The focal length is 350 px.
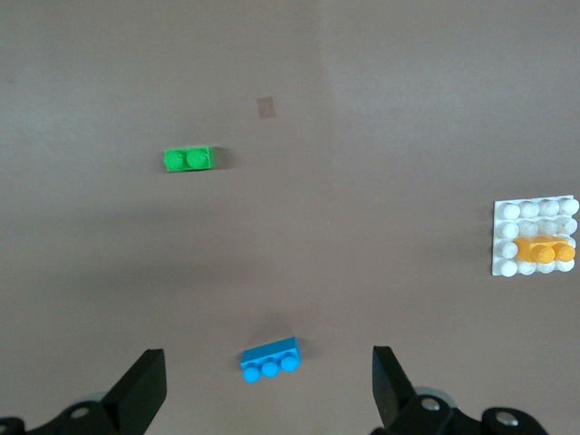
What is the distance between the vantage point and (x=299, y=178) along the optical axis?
0.55 meters

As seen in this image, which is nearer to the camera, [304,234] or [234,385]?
[304,234]

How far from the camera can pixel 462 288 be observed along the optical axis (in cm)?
59.1

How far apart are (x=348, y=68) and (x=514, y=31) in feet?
0.81

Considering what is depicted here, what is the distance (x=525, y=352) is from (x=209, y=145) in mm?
647

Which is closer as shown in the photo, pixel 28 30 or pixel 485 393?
pixel 28 30

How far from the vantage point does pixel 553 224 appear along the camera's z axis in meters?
0.55

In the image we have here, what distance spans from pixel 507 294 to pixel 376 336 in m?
0.23

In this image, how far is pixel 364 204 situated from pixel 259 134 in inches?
7.71

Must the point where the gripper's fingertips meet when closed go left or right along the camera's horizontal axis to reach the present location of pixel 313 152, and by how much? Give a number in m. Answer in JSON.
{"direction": "right", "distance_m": 0.041}

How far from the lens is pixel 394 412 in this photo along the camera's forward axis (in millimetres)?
122

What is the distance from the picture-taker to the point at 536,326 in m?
0.61

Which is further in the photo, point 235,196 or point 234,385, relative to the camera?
point 234,385

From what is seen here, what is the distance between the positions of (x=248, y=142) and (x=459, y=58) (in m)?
0.34

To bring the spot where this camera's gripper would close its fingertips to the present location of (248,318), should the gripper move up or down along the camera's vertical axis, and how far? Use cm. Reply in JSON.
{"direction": "down", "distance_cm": 10.2}

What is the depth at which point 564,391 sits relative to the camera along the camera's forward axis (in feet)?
2.09

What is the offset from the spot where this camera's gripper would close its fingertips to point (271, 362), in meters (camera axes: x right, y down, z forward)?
(-0.025, 0.168, 0.408)

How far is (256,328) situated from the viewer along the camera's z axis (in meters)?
0.60

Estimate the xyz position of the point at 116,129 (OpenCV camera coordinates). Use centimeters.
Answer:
(-26.5, -13.9, 52.4)

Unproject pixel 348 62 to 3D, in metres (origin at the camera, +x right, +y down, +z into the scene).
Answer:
(0.082, -0.232, 0.513)

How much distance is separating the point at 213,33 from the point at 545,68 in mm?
493

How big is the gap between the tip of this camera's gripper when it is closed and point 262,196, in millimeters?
401

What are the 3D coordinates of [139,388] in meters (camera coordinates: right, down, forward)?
(-0.057, 0.062, 0.130)

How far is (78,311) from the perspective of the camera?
0.58 metres

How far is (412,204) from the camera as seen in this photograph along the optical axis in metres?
0.56
